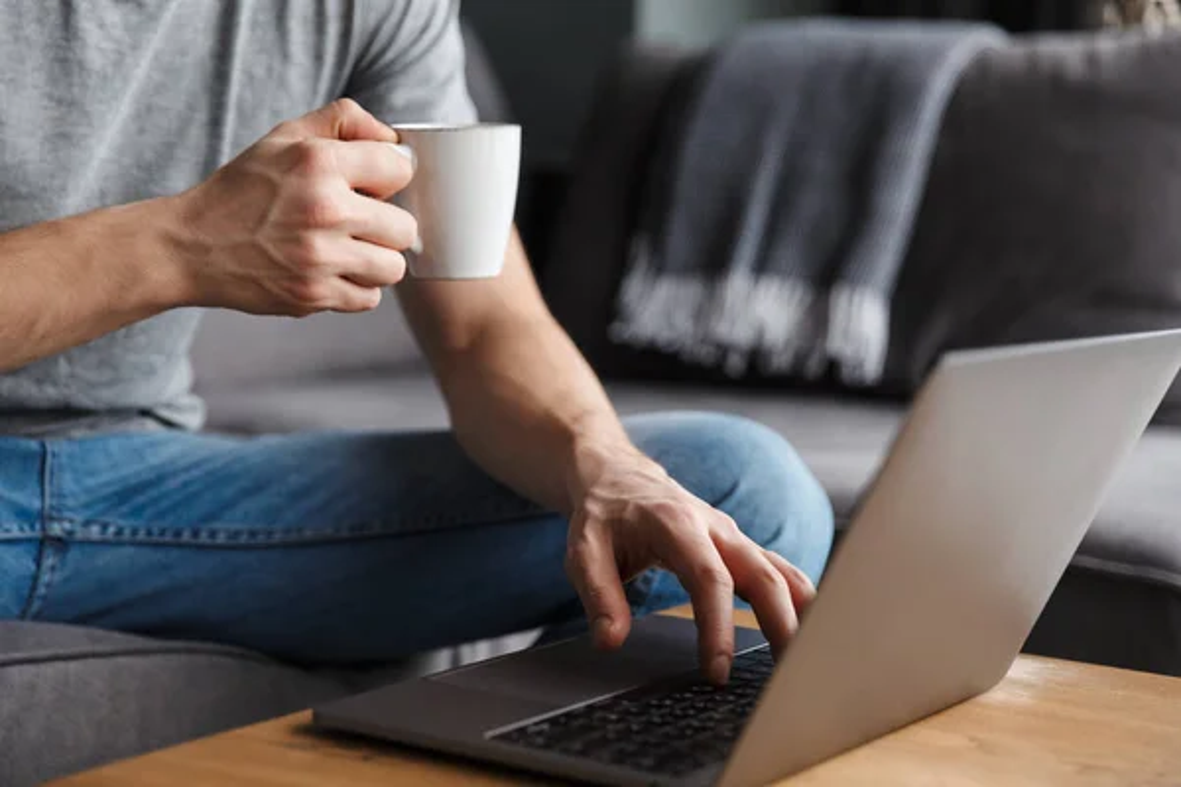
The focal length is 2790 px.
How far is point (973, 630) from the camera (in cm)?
155.9
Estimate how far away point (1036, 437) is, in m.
1.46
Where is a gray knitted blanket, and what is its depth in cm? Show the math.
Pixel: (790, 197)
Opposite edges: (691, 359), (896, 24)
Apparent size = √((896 − 691)² + (359 − 24)²) = 393 px
Real size ≈ 41.1 cm
Distance from the camera = focal length × real size / apparent size = 2790 × 41.1 / 393 = 291.8 cm
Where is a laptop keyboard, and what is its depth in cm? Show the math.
Pixel: (656, 723)
Opposite edges: (493, 738), (756, 701)
Apparent size = √((756 − 493)² + (738 − 701)²) = 266 px
Real size ≈ 14.3 cm
Distance from the camera = focal length × real size / apparent size = 2790 × 14.3 / 266 = 150.0 cm
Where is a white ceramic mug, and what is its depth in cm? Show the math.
Pixel: (461, 197)
Opposite edges: (455, 278), (465, 126)
Apparent size = √((465 − 455)² + (278 − 126)²) = 152 px
Real size ≈ 9.1 cm
Distance from the camera = focal length × real size / apparent size = 2790 × 9.1 / 152 = 167.0 cm
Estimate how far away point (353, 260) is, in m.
1.65
